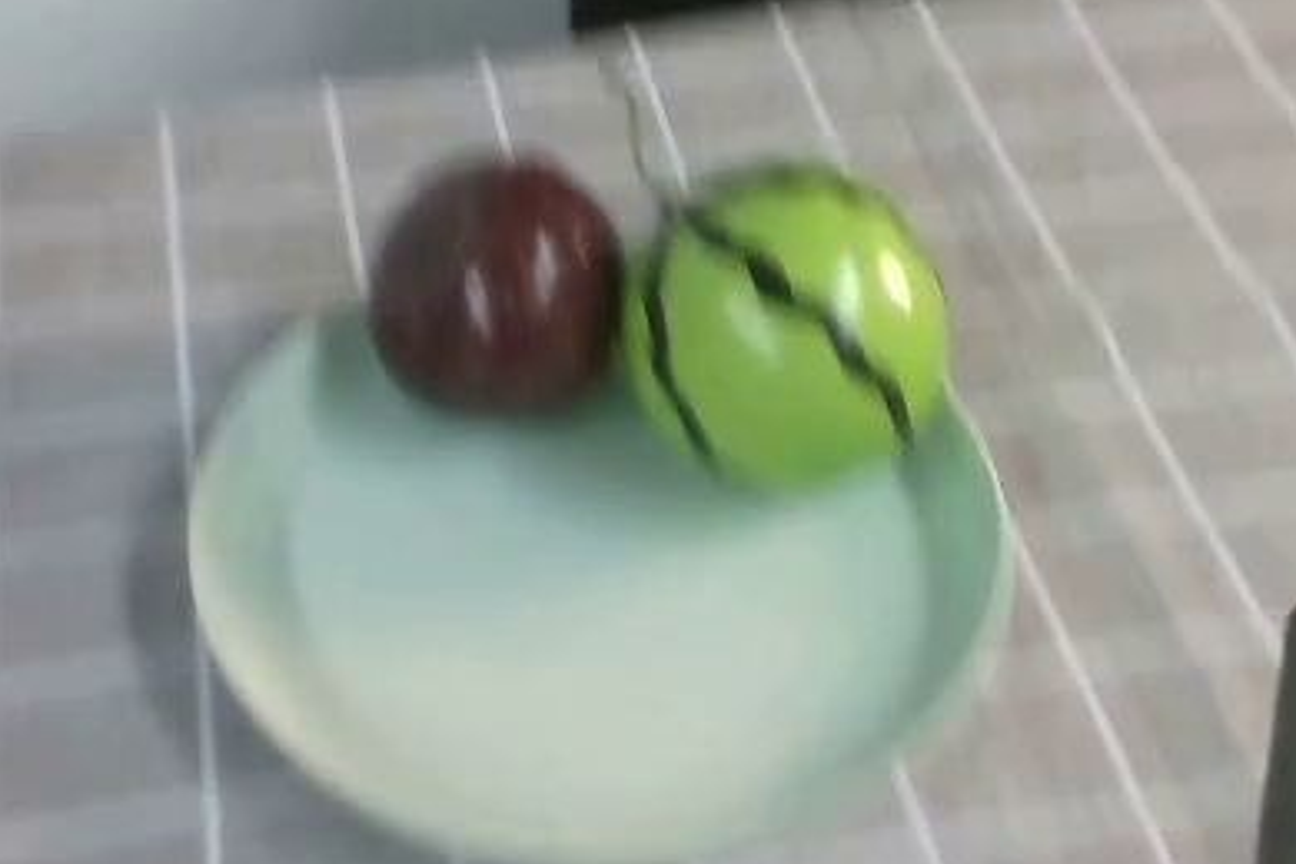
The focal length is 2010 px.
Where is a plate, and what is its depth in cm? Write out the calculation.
Position in the image: (556, 652)
Endpoints: (191, 562), (981, 671)
Apparent size = sqrt((981 - 191)^2 + (671 - 562)^2) = 797 px
Real size ≈ 17.9 cm
Distance from the camera = focal length * real size / apparent size = 2010 * 17.9 / 797 = 45.1 cm
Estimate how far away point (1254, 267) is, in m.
0.58
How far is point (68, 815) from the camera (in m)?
0.43
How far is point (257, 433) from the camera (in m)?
0.50
